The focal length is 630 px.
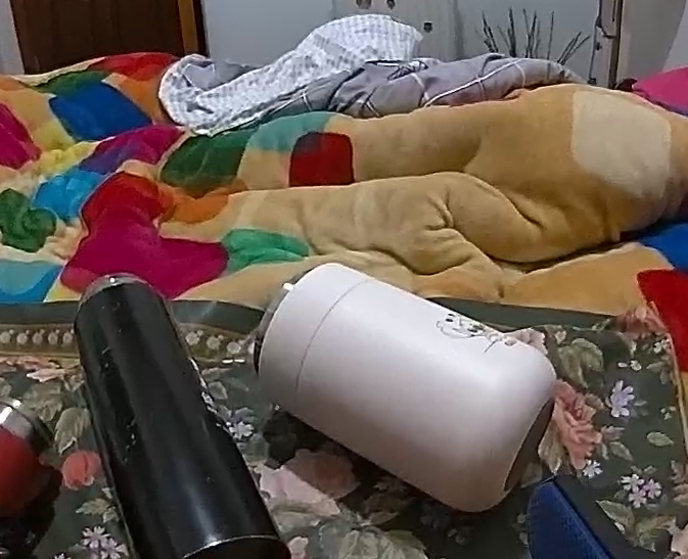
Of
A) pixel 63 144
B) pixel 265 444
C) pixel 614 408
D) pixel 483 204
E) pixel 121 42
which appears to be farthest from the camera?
pixel 121 42

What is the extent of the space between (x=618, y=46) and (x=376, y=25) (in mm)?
1462

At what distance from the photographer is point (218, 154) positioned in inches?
31.26

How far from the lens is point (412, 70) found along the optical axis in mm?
831

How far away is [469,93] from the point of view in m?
0.742

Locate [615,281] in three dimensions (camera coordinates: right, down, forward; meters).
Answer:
(0.259, 0.000, 0.562)

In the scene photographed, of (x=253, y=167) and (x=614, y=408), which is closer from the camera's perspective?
(x=614, y=408)

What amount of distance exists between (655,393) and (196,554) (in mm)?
331

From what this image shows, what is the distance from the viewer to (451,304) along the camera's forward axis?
53.6 centimetres

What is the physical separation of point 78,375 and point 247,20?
1.877 metres

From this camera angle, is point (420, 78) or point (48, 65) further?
point (48, 65)

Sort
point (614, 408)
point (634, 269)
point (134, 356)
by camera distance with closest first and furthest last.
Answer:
point (134, 356) < point (614, 408) < point (634, 269)

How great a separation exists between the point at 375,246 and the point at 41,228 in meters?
0.423

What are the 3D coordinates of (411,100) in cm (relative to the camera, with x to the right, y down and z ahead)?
(8.8, -22.4, 77.2)

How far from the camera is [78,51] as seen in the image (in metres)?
2.542

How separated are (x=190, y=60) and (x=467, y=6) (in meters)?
1.297

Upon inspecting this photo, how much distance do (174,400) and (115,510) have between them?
7.3 cm

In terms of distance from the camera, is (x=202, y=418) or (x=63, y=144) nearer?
(x=202, y=418)

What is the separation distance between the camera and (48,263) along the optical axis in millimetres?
642

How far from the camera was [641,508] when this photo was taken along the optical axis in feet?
1.107

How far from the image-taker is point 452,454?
254mm

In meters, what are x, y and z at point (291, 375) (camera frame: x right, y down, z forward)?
(-0.024, 0.045, 0.294)

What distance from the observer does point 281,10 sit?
198.0cm
